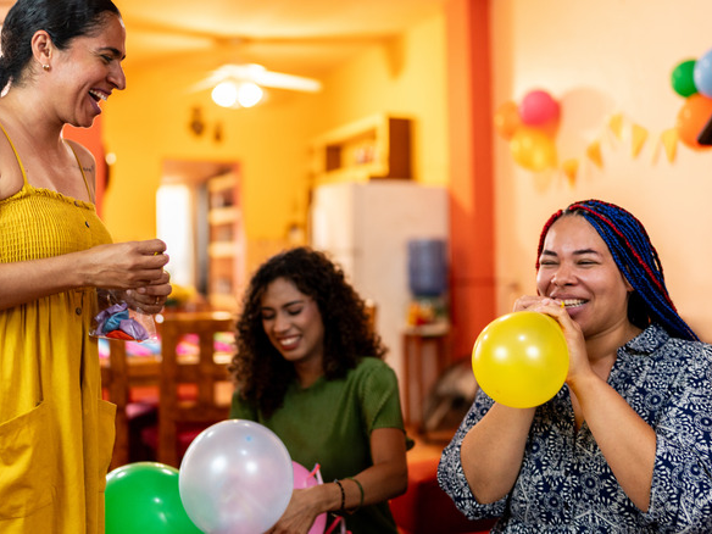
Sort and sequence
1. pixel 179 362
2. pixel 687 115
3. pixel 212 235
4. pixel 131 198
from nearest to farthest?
1. pixel 179 362
2. pixel 687 115
3. pixel 131 198
4. pixel 212 235

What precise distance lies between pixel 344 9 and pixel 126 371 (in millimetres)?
3789

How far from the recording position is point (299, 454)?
1.97 m

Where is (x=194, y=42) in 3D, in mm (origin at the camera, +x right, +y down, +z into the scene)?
(-1319, -1837, 6585)

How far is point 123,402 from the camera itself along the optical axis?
2.88m

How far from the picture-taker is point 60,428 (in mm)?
1186

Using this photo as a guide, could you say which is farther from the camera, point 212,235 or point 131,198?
point 212,235

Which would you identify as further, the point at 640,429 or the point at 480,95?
the point at 480,95

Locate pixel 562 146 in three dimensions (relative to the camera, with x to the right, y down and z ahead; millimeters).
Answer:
(1221, -711, 4867)

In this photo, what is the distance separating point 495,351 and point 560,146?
3931mm

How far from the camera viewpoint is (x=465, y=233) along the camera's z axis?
5581mm

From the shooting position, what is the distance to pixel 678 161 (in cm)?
402

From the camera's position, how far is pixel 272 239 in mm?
8034

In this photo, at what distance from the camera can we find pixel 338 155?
7477 mm

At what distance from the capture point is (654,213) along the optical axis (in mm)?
4211

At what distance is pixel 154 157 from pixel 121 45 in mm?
6427

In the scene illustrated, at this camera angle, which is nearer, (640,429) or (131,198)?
(640,429)

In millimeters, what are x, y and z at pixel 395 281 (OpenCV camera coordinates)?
(273, 97, 5638)

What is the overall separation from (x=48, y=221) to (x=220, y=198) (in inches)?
296

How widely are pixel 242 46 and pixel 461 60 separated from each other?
2070 millimetres

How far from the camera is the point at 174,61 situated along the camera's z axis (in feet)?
23.5

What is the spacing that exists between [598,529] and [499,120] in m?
3.89

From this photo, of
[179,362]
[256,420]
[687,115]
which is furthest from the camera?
[687,115]
